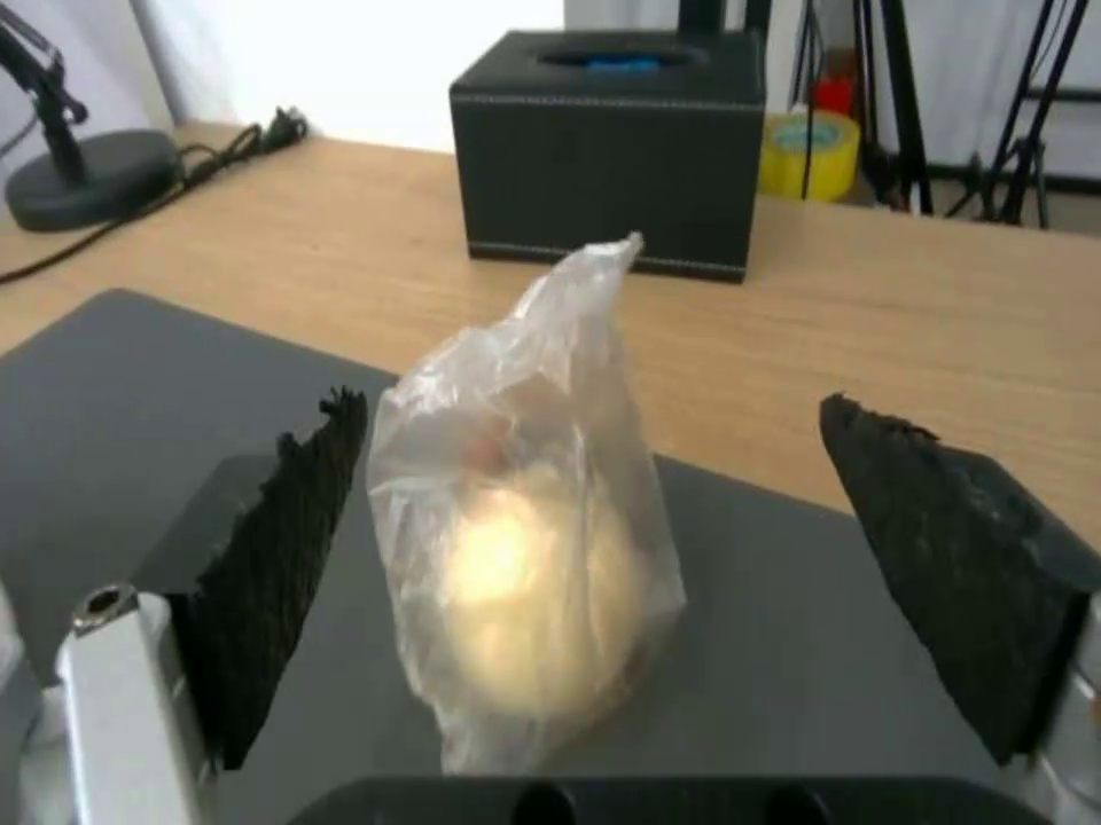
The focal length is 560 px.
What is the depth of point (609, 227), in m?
0.378
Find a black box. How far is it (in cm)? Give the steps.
Location: (598, 135)
Endpoints: (457, 156), (758, 156)
Apparent span = 758 − 457 = 301 px
Actual span ≈ 19.7 cm
Distance = focal length × actual span ÷ apparent span = 560 × 19.7 ÷ 301 = 36.7 cm
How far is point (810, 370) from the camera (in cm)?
33.3
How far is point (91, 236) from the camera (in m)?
0.489
